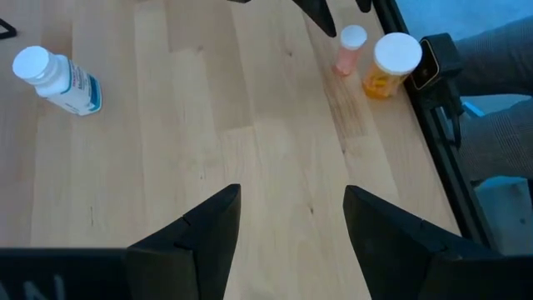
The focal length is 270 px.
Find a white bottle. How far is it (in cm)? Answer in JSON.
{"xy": [57, 79], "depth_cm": 29.1}
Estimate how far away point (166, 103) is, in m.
0.35
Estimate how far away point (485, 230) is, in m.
0.27
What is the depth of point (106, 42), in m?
0.38
